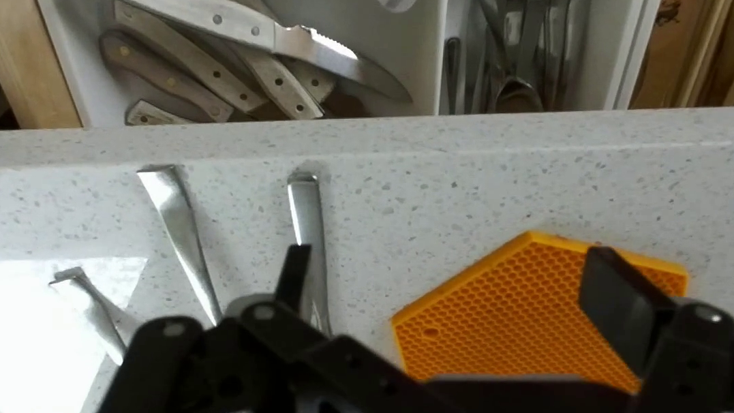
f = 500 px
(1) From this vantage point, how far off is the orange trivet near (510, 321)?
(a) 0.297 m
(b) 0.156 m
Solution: a
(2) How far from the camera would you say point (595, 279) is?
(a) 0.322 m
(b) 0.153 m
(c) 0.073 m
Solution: b
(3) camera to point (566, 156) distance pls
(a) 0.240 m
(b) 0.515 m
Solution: a
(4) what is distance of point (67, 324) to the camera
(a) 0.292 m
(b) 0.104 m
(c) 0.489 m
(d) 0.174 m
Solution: a
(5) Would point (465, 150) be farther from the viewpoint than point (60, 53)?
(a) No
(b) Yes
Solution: a
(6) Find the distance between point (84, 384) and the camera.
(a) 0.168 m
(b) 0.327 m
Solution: b
